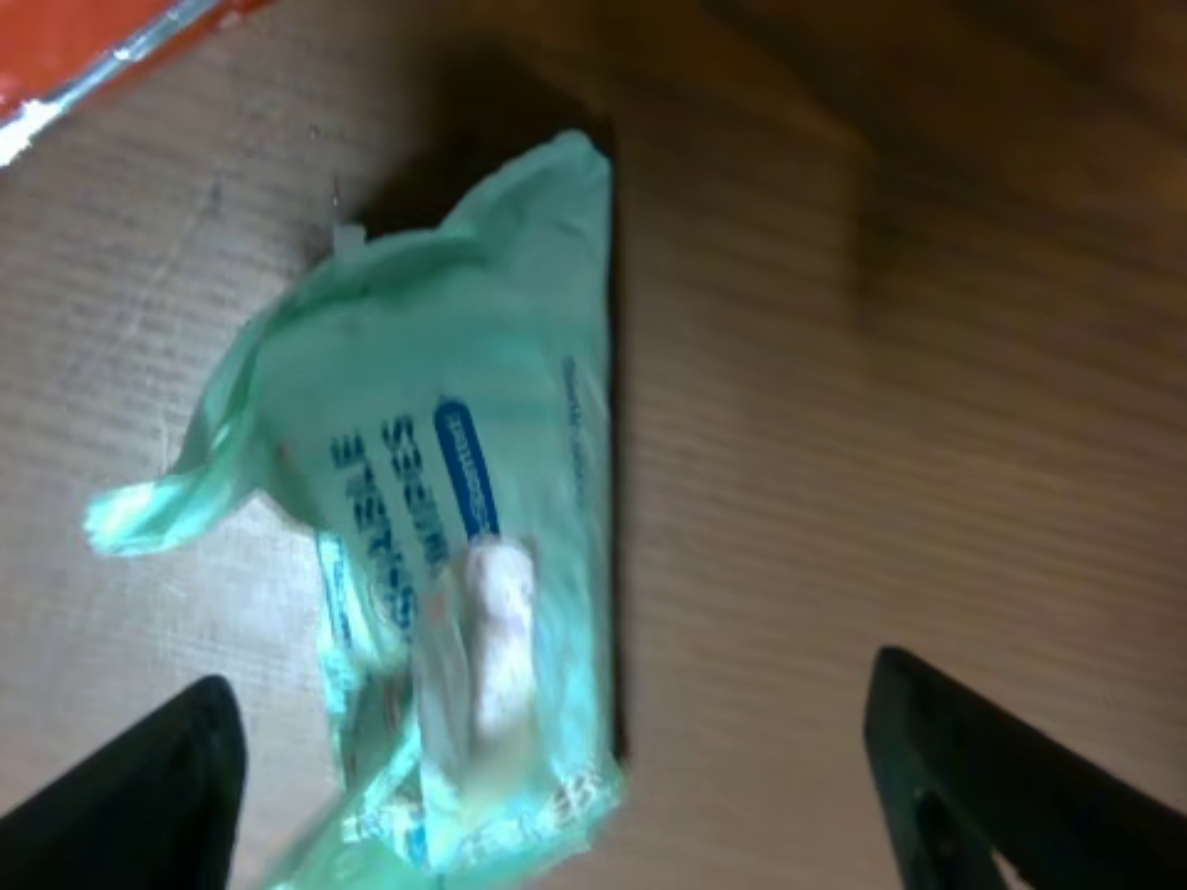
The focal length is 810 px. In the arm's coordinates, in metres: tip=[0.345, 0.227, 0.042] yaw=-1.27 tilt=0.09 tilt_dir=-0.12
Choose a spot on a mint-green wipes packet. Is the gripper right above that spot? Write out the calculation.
Mint-green wipes packet: at (401, 409)
Spot straight below the gripper: (529, 675)
Offset right in the image ≈ -0.014 m
Offset up in the image ≈ 0.038 m
Image right, in the arm's axes = (cos(yaw), sin(yaw)) = (cos(-1.27), sin(-1.27)) = (0.296, -0.955)
Image up, in the arm's axes = (-sin(yaw), cos(yaw)) = (0.955, 0.296)
Move = offset right × image right + offset up × image up = -0.014 × (0.296, -0.955) + 0.038 × (0.955, 0.296) = (0.032, 0.025) m
Target = tip + move = (0.345, 0.227) + (0.032, 0.025) = (0.377, 0.252) m
Length of the move = √(0.032² + 0.025²) = 0.041 m
Lined up (within 0.02 m)? 0.041 ≥ 0.02, so no
